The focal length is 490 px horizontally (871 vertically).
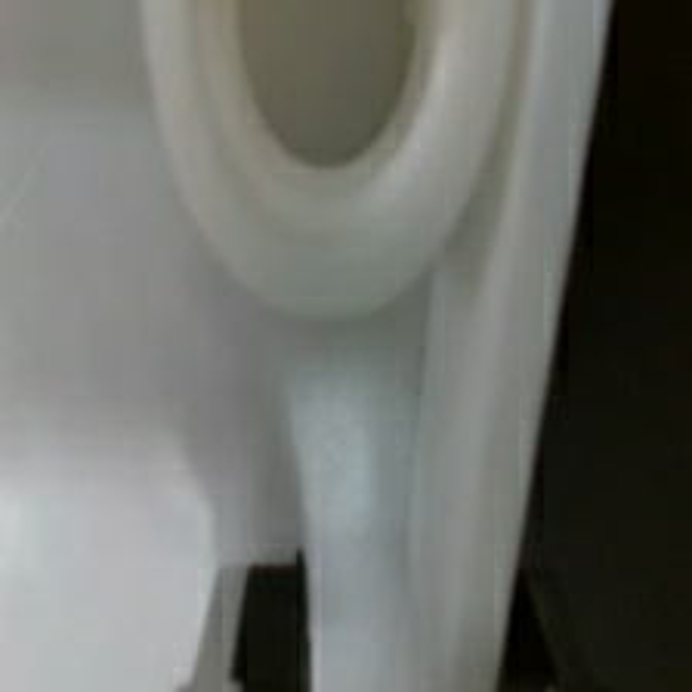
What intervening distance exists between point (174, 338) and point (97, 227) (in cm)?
1.4

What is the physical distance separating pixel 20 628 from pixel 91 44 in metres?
0.07

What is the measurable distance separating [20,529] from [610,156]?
0.12 m

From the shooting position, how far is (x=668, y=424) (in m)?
0.10

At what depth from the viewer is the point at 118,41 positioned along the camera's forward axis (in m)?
0.08

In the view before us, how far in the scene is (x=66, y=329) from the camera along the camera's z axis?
3.05 inches

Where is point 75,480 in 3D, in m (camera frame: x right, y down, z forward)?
(-0.051, 0.015, 0.091)

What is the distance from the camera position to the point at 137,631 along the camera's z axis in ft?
0.31

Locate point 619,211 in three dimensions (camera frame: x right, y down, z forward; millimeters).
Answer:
(49, -13, 90)

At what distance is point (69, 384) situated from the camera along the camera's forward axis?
8.5 centimetres

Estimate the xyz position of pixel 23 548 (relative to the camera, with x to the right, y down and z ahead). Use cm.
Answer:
(-6.2, 2.2, 9.3)

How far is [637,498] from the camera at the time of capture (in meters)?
0.10

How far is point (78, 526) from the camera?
9.3cm

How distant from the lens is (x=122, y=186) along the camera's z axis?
0.07 meters

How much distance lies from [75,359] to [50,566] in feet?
0.10

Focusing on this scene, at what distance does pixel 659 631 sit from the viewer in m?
0.11

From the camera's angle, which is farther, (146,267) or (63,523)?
(63,523)

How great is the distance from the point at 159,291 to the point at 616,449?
3.48 inches

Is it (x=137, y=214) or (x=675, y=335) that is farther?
(x=675, y=335)

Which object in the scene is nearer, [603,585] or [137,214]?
[137,214]
